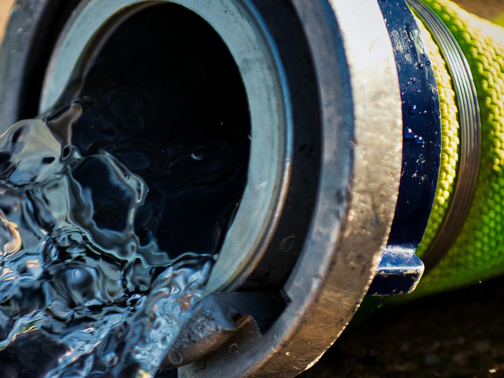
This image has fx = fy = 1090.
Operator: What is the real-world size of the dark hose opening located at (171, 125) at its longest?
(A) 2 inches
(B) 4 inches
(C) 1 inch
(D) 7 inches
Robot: A
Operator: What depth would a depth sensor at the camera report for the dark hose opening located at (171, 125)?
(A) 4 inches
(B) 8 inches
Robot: B
